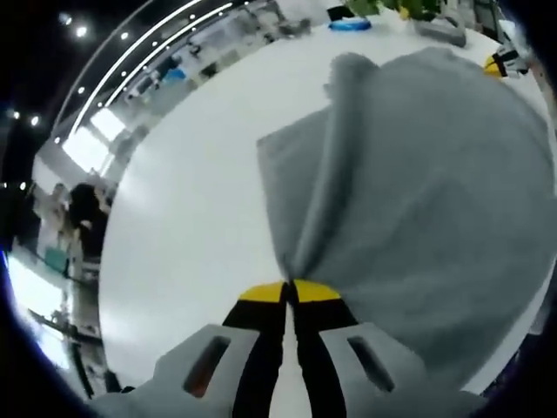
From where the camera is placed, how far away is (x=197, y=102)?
54.2 cm

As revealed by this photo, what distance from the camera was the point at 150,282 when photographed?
19.1 centimetres

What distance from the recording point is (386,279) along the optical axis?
0.348 ft

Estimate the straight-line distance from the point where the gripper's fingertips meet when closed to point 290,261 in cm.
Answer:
1.5

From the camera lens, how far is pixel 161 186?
0.307m

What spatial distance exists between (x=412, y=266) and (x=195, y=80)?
333.6cm

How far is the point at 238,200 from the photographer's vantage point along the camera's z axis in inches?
7.59

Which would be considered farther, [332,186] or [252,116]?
[252,116]

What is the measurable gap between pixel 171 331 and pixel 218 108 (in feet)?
1.478

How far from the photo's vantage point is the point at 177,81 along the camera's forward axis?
1.128m

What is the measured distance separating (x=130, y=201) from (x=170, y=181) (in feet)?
0.778

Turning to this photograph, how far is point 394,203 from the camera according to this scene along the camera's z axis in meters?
0.123

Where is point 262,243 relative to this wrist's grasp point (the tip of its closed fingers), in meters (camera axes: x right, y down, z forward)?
(-0.017, -0.017, 0.031)

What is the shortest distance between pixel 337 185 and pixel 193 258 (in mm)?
164

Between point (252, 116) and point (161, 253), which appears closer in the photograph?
point (161, 253)

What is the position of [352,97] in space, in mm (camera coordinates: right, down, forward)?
(70, -112, 162)

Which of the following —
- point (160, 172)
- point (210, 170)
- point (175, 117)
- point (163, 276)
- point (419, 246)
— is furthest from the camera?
point (175, 117)

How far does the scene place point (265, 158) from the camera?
20.8cm

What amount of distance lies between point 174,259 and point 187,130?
1.176 feet

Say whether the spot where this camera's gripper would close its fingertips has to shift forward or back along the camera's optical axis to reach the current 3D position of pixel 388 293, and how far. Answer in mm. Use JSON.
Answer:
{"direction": "back", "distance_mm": 24}

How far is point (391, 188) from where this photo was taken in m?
0.128

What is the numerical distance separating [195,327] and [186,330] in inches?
0.61

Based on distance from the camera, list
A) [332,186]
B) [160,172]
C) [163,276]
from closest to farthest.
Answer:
[332,186], [163,276], [160,172]

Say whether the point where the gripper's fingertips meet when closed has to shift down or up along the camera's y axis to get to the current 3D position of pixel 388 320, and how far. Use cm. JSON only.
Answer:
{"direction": "down", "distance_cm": 2.8}

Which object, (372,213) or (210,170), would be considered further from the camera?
(210,170)

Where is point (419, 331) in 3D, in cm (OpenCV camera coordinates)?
(8.7, 8.3, 7.4)

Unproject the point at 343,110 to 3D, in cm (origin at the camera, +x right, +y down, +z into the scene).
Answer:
(5.6, -9.1, 15.8)
